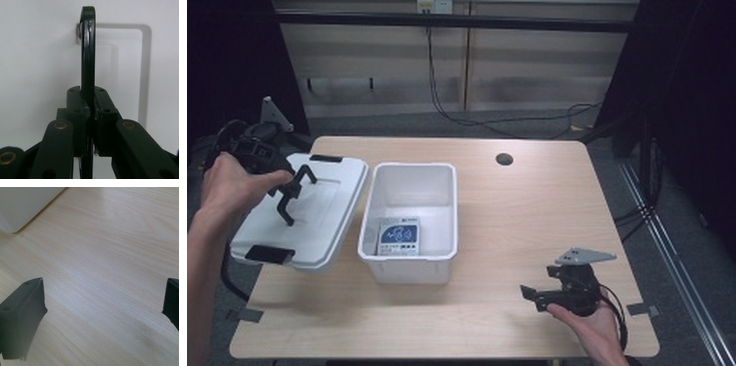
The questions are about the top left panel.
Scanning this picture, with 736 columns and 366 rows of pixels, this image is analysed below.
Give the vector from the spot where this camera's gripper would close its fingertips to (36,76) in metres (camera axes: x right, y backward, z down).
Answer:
(-0.050, -0.044, -0.021)

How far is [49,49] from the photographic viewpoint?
156mm

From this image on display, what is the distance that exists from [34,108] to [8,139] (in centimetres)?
4.4

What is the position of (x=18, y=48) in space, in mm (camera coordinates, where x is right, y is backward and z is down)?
(-68, -148, -40)

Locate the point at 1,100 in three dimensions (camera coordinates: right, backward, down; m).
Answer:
(-0.090, -0.155, 0.011)

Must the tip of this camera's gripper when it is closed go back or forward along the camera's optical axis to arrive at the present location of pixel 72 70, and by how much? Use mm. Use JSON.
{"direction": "forward", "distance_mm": 50}

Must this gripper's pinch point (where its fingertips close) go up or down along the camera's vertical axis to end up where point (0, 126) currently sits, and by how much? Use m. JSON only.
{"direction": "down", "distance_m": 0.031}

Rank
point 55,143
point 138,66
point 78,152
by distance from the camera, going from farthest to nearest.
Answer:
point 138,66, point 78,152, point 55,143

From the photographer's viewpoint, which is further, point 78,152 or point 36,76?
point 36,76

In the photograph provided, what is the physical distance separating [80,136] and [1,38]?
12.1cm

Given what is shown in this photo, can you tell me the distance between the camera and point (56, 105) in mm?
166

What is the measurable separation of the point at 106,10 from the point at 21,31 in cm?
8.4

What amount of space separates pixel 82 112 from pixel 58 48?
97 millimetres

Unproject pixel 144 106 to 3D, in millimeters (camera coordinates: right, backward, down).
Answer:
(59, -186, 19)

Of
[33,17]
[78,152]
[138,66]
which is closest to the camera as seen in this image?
[78,152]

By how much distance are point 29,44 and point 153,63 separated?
0.128m

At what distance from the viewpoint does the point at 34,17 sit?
5.67 inches

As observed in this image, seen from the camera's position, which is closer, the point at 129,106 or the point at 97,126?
the point at 97,126

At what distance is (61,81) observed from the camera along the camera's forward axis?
0.163m

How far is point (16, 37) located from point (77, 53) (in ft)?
0.200

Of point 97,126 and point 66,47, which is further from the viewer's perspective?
point 66,47

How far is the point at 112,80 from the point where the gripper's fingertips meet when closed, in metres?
0.070

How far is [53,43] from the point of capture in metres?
0.155

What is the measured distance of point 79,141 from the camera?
80 millimetres

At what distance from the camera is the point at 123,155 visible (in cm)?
6.8

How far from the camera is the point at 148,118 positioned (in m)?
0.188

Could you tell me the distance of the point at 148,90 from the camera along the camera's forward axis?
0.600 ft
